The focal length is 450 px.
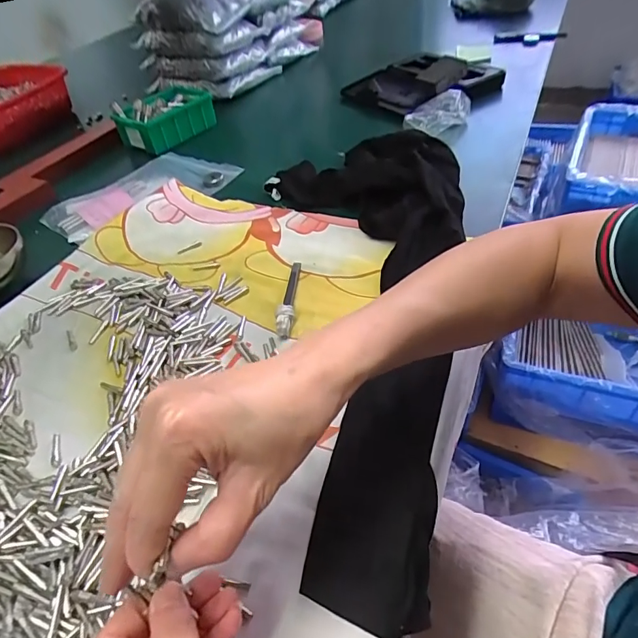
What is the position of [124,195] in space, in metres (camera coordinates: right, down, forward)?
(-0.259, -0.164, 0.599)

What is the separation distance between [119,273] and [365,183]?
29.2cm

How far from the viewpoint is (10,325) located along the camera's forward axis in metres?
0.440

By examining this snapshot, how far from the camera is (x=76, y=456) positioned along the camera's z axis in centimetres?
32.9

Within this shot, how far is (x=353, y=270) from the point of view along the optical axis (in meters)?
0.451

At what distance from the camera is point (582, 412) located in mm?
895

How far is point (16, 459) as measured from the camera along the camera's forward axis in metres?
0.333

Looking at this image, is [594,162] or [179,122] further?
[594,162]

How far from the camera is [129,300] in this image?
0.451 meters

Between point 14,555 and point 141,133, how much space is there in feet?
1.964

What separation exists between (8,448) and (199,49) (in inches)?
29.62

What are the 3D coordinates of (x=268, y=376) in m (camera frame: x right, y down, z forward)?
(-0.022, 0.026, 0.201)

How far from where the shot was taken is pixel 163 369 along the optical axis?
1.251 feet

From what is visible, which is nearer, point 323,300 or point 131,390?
point 131,390

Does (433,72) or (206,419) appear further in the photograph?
(433,72)

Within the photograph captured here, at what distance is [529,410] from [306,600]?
82.7 centimetres

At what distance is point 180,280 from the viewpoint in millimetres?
476

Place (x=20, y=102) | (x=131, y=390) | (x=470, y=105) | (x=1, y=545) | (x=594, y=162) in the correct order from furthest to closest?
(x=594, y=162) → (x=20, y=102) → (x=470, y=105) → (x=131, y=390) → (x=1, y=545)

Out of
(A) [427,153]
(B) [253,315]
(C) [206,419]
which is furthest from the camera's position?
(A) [427,153]

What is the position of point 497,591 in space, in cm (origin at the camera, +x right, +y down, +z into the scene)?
(16.8, 25.7, 42.3)

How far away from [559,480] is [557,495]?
1.19 inches

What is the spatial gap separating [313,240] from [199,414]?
344mm

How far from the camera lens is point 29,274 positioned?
537 millimetres
